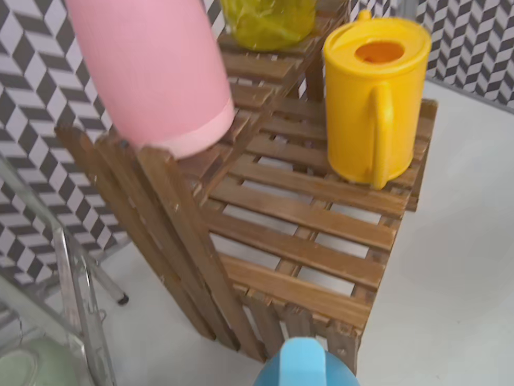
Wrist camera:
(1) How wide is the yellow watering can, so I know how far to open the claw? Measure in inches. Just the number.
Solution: 3.2
